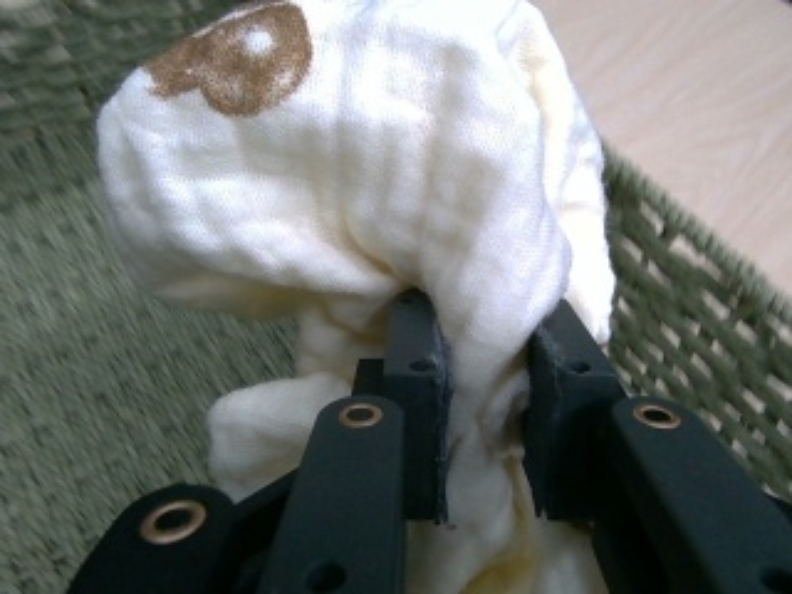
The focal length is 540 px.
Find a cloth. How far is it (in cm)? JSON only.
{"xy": [352, 154], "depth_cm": 8.7}
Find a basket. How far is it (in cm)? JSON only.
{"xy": [65, 374], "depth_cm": 21.1}
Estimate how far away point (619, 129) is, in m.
0.36
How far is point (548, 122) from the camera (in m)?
0.10
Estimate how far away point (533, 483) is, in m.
0.09
